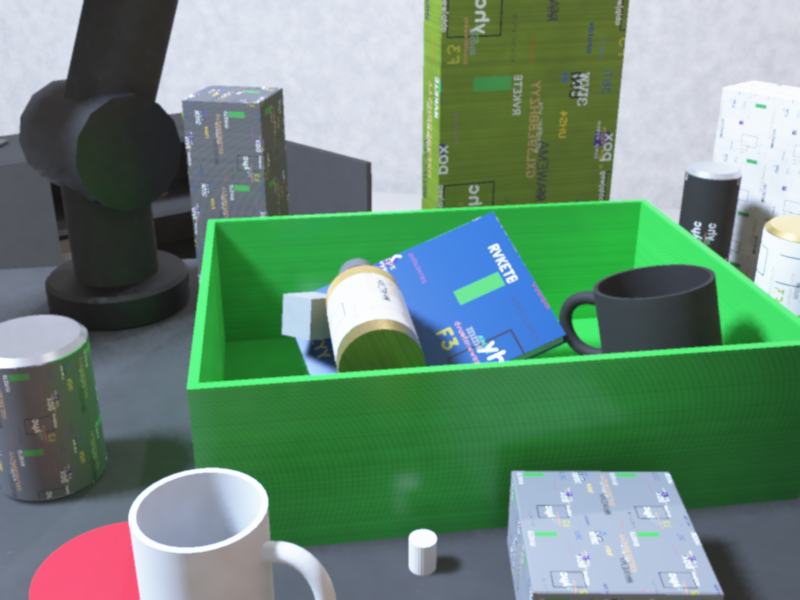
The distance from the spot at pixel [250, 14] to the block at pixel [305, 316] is 361.7 cm.
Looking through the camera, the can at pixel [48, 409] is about 59.2 cm away.
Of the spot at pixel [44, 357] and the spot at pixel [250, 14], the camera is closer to the spot at pixel [44, 357].
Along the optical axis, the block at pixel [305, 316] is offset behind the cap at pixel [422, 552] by 12.8 cm.
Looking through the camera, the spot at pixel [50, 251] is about 185.2 cm away.
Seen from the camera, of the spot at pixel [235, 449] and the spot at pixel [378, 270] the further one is the spot at pixel [378, 270].
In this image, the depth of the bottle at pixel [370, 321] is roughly 57.9 cm.
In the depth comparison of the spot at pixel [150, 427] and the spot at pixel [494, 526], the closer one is the spot at pixel [494, 526].
